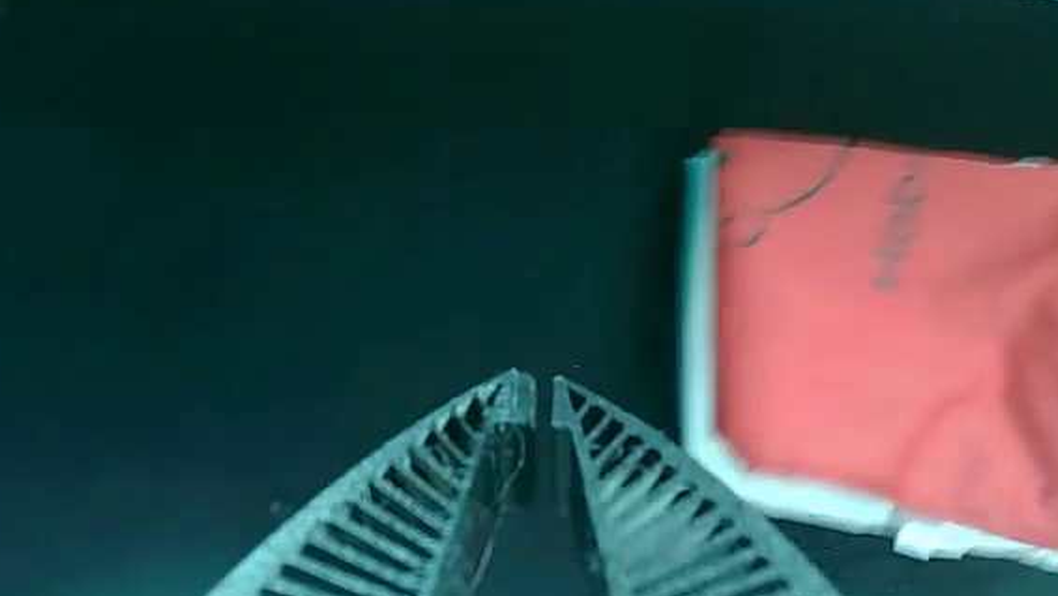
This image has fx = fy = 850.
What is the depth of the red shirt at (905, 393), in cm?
33.9
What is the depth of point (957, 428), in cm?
31.3
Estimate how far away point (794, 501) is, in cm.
31.4
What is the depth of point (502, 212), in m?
0.386
